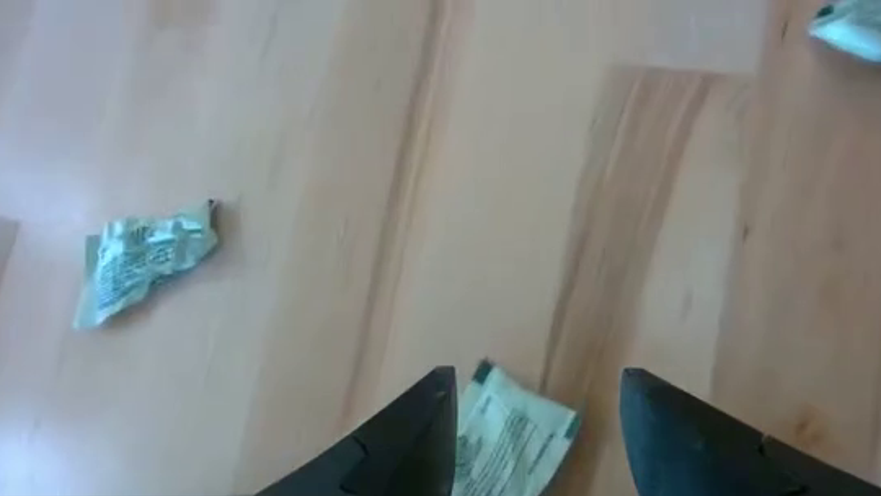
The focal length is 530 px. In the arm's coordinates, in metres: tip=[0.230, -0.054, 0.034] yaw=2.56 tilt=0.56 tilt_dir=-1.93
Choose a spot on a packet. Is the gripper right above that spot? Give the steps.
Packet: pixel (504, 465)
Going straight down, the gripper lands at: (547, 393)
Offset right in the image ≈ -0.011 m
Offset up in the image ≈ -0.019 m
Image right, in the arm's axes = (cos(yaw), sin(yaw)) = (cos(2.56), sin(2.56)) = (-0.836, 0.549)
Image up, in the arm's axes = (-sin(yaw), cos(yaw)) = (-0.549, -0.836)
Move = offset right · image right + offset up · image up = -0.011 · (-0.836, 0.549) + (-0.019) · (-0.549, -0.836) = (0.020, 0.010) m
New position = tip + move = (0.230, -0.054) + (0.020, 0.010) = (0.250, -0.044) m
Distance to move = √(0.020² + 0.010²) = 0.022 m
Lined up (within 0.02 m)? 0.022 ≥ 0.02, so no
